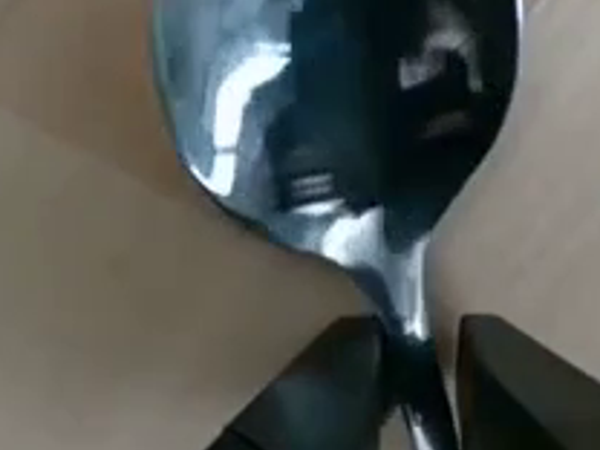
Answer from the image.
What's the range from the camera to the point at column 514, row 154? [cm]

I'd estimate 10.0 cm.

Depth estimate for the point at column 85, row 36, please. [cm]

It's roughly 8.8 cm from the lens.

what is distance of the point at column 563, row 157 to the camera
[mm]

101 mm or so.

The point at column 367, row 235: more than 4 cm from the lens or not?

Yes.

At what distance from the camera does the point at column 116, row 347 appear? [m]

Maybe 0.098 m.

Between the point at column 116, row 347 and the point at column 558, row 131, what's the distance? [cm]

Roughly 5.2 cm in a straight line.

